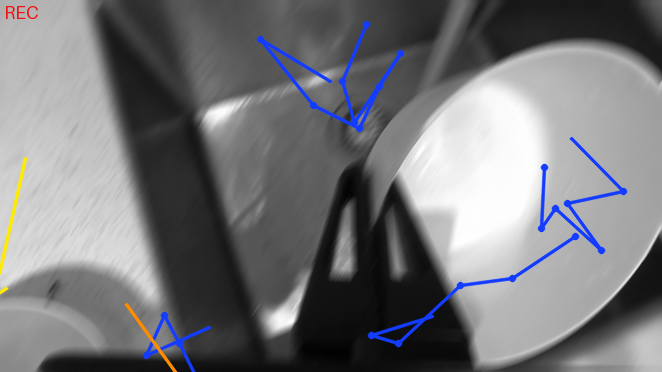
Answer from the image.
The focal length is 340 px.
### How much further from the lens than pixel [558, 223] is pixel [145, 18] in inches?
5.3 inches

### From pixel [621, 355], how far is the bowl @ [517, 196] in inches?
7.0 inches

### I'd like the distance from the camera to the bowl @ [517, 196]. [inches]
7.9 inches

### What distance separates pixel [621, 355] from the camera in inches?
10.2 inches

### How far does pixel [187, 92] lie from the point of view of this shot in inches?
17.6 inches

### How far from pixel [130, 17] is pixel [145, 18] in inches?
0.8 inches

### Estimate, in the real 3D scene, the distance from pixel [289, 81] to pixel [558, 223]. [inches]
16.5 inches

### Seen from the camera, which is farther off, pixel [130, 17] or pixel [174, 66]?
pixel [174, 66]

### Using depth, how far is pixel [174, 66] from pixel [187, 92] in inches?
2.2 inches

